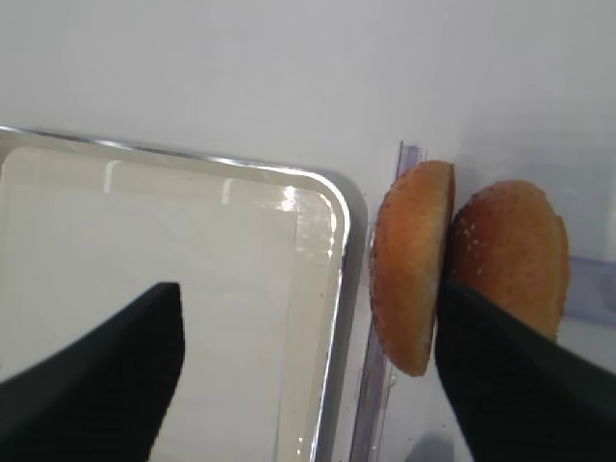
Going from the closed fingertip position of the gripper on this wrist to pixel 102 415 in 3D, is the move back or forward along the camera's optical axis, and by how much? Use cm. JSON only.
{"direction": "back", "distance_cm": 4.4}

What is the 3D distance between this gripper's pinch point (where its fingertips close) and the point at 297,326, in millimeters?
165

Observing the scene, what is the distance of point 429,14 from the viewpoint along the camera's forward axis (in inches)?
10.30

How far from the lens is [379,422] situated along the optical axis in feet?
0.908

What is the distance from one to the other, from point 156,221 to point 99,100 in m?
0.084

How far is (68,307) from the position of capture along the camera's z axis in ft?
1.020

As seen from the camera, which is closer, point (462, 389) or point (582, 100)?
point (462, 389)

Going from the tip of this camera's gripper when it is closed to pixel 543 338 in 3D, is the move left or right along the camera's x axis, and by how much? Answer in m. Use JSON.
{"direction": "right", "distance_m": 0.044}

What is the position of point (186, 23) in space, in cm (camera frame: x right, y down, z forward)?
(-7.5, -11.7, 28.6)

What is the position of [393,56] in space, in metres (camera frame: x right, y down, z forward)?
(0.046, -0.090, 0.266)

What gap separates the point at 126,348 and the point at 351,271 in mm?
196

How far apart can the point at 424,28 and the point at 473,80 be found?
1.55 inches

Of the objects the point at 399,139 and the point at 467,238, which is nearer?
the point at 467,238

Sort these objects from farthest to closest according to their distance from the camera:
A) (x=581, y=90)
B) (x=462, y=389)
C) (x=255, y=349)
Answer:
(x=255, y=349)
(x=581, y=90)
(x=462, y=389)

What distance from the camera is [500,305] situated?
0.169m

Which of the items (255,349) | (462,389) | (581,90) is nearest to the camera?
(462,389)

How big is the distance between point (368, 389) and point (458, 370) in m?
0.183

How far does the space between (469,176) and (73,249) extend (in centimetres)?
25.0

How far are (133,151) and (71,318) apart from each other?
4.65 inches

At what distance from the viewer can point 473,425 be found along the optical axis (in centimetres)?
10.0

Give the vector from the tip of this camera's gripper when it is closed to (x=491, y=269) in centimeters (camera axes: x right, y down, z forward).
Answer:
(6.8, -0.5, 5.3)

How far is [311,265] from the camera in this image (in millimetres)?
279

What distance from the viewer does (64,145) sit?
303mm

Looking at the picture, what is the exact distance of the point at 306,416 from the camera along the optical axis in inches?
11.14

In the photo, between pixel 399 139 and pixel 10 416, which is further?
pixel 399 139

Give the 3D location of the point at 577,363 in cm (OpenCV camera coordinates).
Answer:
(4.5, 2.5, 8.0)

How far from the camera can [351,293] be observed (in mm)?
277
